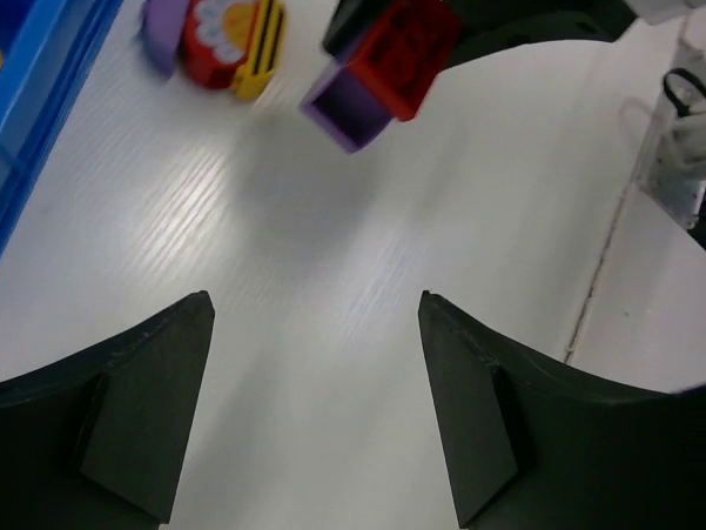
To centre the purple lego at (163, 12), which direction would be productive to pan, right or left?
left

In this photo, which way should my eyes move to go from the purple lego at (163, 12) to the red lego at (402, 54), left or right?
right

